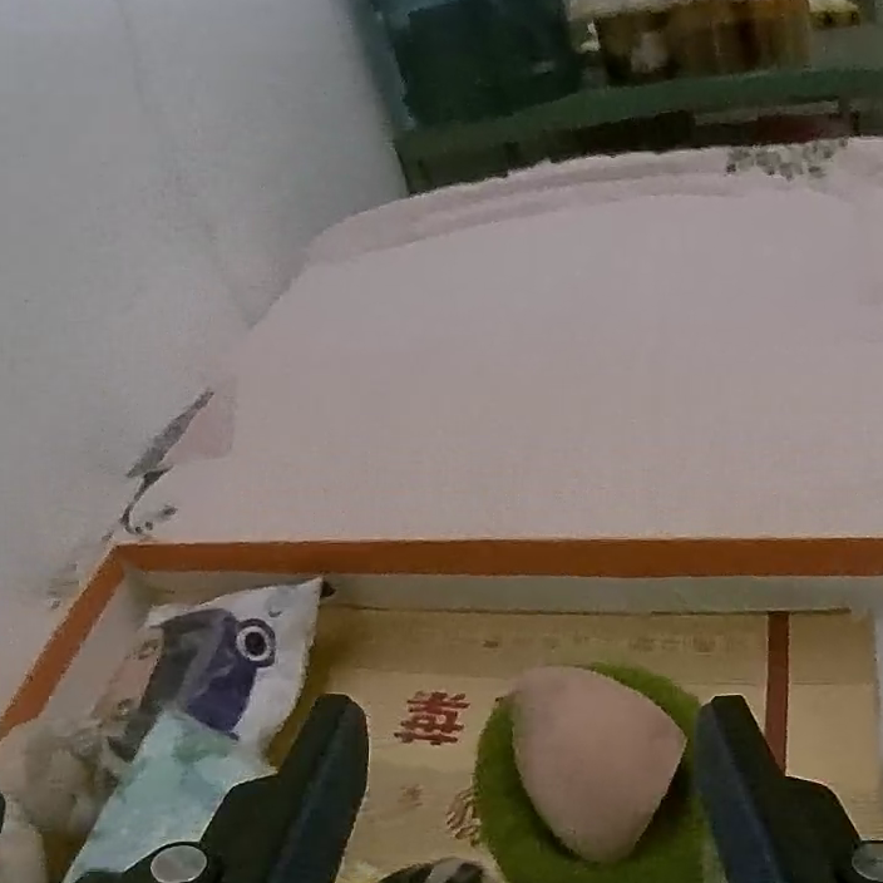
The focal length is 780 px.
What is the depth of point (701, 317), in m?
0.388
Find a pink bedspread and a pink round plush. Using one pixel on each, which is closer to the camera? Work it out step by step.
Pink bedspread: pixel (616, 345), depth ≈ 38.4 cm
Pink round plush: pixel (596, 748), depth ≈ 17.4 cm
Compare the depths: 17.4 < 38.4
Closer to the camera: pink round plush
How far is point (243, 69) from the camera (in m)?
0.605
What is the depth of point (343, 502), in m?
0.338
